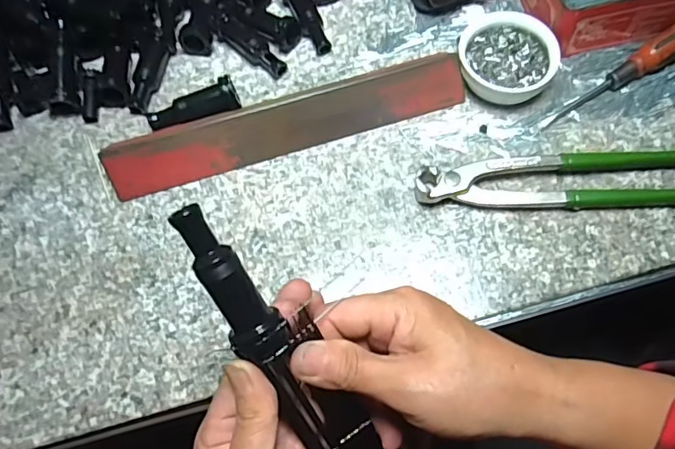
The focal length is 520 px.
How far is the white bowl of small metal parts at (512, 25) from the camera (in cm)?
38.8
